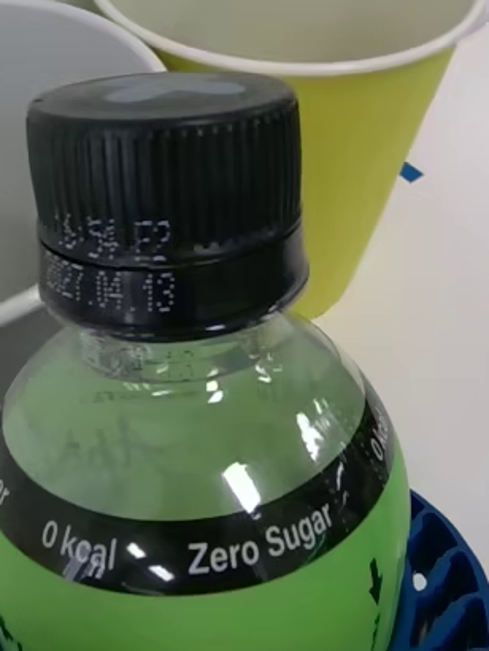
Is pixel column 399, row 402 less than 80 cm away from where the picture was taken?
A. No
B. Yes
B
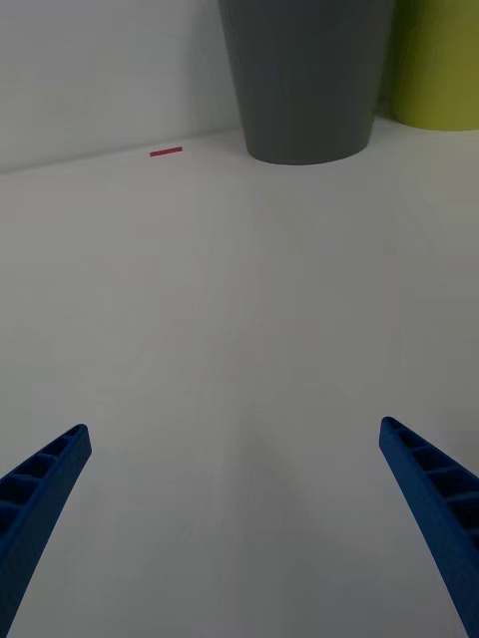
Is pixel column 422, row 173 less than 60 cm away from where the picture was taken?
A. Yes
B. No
A
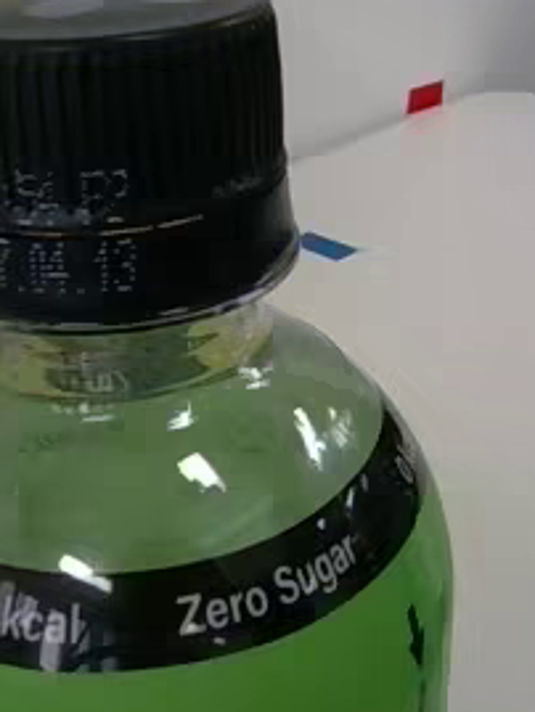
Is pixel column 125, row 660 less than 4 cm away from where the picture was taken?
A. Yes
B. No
B
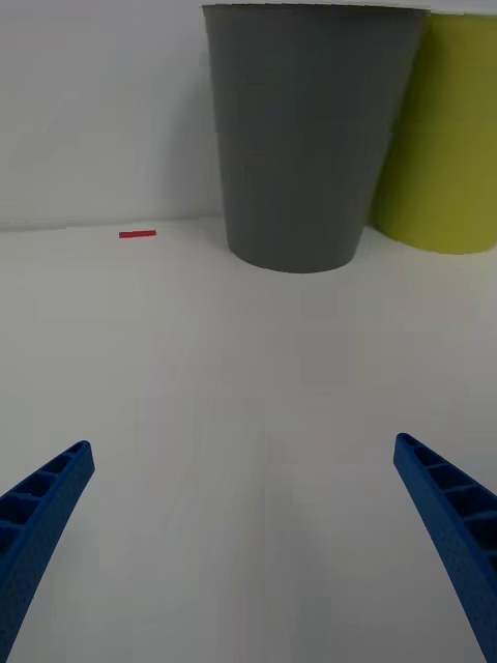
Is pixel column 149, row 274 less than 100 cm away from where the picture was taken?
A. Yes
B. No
A
